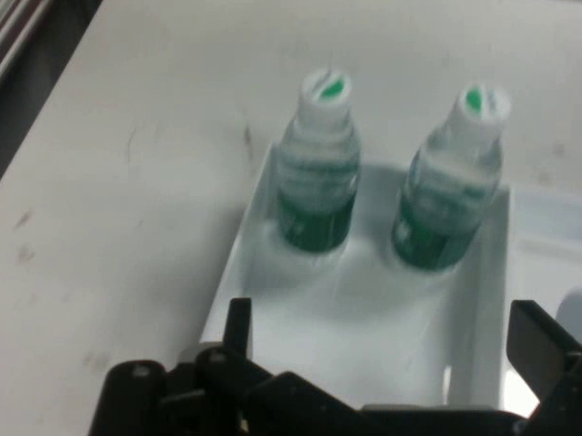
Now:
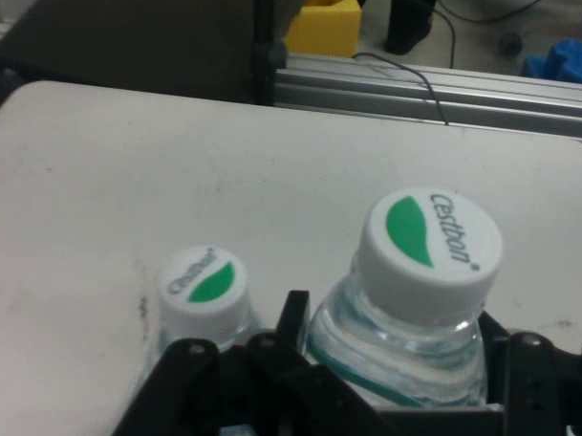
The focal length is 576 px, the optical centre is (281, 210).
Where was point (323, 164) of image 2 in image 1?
[381, 28]
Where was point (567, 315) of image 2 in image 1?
[564, 143]
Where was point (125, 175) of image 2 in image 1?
[223, 37]
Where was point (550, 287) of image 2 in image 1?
[554, 123]
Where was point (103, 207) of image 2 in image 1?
[210, 62]
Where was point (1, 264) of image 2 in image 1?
[142, 103]
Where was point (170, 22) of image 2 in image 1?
out of view
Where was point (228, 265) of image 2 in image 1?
[340, 77]
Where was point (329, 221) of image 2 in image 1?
[385, 73]
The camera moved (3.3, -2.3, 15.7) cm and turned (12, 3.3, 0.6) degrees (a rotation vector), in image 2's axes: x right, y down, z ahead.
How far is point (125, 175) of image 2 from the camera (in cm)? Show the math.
Same point in image 1: (223, 37)
Lens distortion: small
With the camera's turn undone = (223, 37) rotated by (-12, -3.3, -0.6) degrees = (191, 162)
Parallax in x = 191 - 125 = 66 px
Pixels from centre = 191 - 281 = -90 px
Depth = (focal length * move right - pixels from centre * move ahead) / parallax = (576 * 3.3 - (-90) * 15.7) / 66 = (1900.8 - (-1413)) / 66 = 3313.8 / 66 = 50.2 cm
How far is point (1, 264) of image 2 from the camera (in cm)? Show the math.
Same point in image 1: (142, 103)
Lens distortion: small
With the camera's turn undone = (142, 103) rotated by (-12, -3.3, -0.6) degrees = (108, 226)
Parallax in x = 108 - 1 = 107 px
Pixels from centre = 108 - 281 = -173 px
Depth = (focal length * move right - pixels from centre * move ahead) / parallax = (576 * 3.3 - (-173) * 15.7) / 107 = (1900.8 - (-2716.1)) / 107 = 4616.9 / 107 = 43.1 cm
